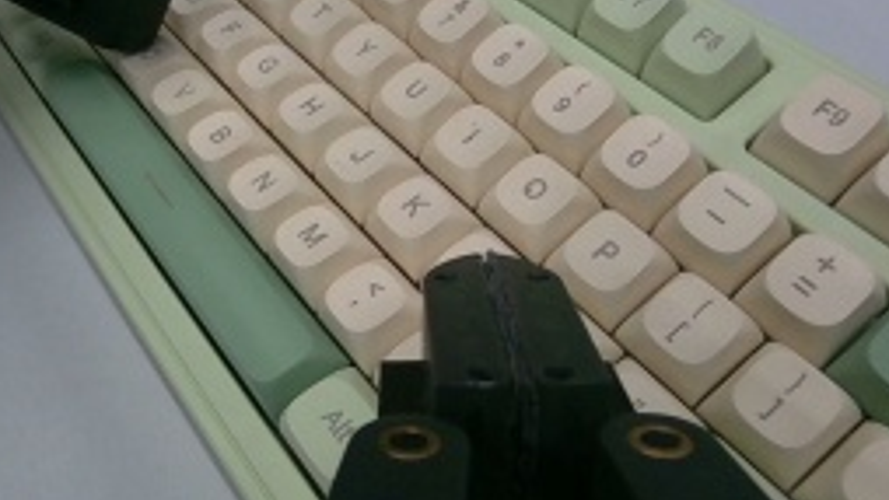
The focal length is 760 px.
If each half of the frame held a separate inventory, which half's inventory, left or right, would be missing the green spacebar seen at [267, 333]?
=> right
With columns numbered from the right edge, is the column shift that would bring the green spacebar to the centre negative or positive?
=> negative
